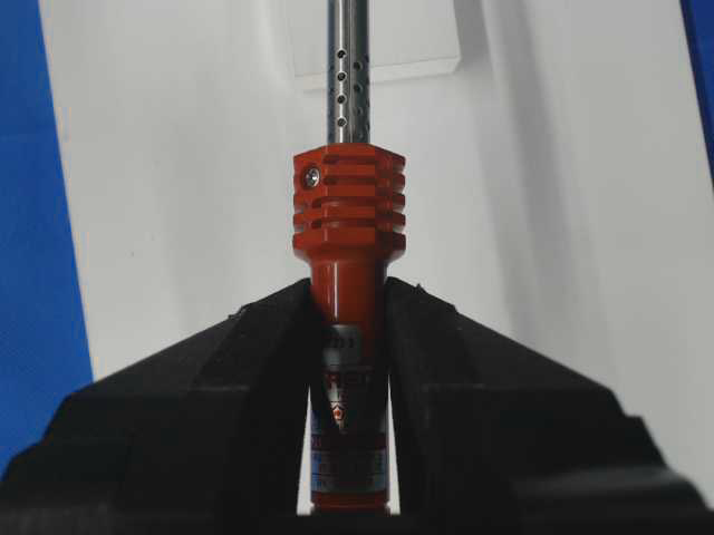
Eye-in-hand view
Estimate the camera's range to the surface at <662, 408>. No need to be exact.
10 in
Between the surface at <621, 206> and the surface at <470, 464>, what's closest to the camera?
The surface at <470, 464>
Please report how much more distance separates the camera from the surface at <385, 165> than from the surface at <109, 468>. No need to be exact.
3 in
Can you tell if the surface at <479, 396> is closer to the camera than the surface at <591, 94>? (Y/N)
Y
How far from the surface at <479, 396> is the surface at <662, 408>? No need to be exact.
8 in
